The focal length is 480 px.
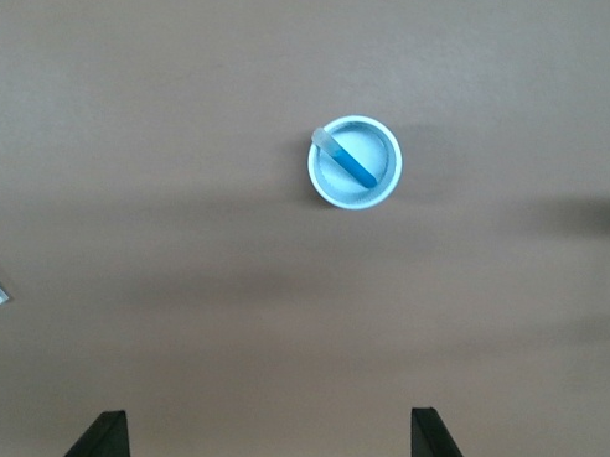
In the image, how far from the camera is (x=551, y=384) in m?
0.594

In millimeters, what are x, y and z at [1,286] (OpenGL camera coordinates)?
(-405, -78, -631)

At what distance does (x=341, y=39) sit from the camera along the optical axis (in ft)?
1.757

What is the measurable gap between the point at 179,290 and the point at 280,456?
0.883ft

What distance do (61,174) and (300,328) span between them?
1.168 ft

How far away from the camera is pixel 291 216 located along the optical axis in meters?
0.579

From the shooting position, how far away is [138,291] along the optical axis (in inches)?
24.24

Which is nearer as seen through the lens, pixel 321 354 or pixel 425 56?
pixel 425 56

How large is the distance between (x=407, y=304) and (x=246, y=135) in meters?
0.281

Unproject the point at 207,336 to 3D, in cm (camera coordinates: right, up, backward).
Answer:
(-12.7, -14.1, -62.0)

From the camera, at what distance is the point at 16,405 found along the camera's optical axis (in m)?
0.667

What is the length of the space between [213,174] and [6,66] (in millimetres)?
279

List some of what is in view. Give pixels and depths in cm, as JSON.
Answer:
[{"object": "blue cup", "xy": [383, 181], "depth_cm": 51.2}, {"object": "blue marker", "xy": [346, 161], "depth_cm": 49.3}]

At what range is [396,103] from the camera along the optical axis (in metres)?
0.544

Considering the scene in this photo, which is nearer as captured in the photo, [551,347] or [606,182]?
[606,182]

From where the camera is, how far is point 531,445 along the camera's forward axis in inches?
24.13

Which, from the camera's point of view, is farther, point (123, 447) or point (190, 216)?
point (190, 216)

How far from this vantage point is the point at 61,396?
0.658 metres
